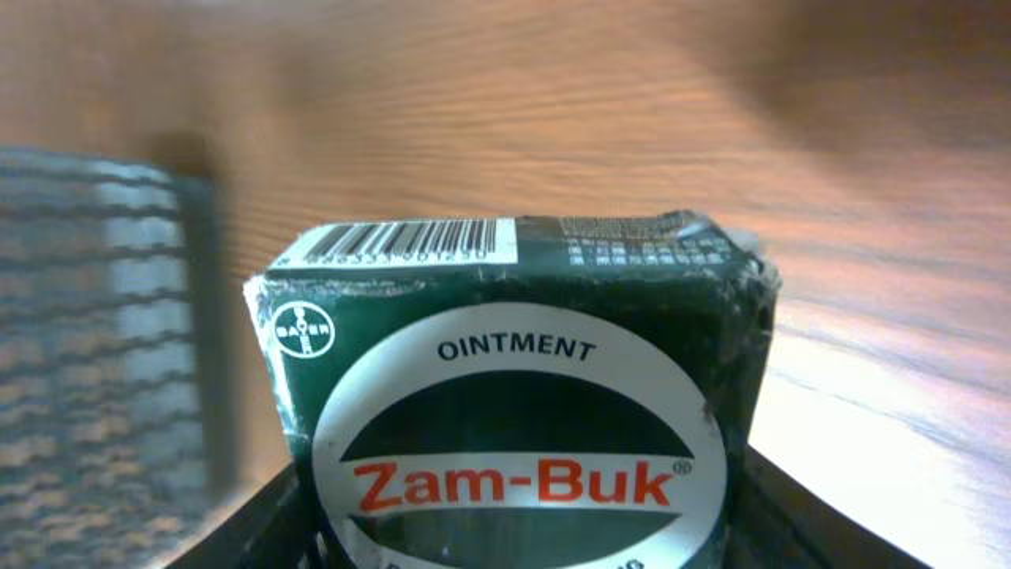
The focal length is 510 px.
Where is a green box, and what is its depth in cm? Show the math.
Position in the image: (517, 357)
Endpoints: (277, 402), (758, 387)
Span in the image = √((758 − 277)² + (402 − 387)²) = 481 px
Physical span ≈ 6.1 cm
Depth = focal length × physical span / span in the image = 510 × 6.1 / 481 = 6.5 cm
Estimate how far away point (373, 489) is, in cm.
7.0
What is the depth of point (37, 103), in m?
0.660
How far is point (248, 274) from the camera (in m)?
0.438
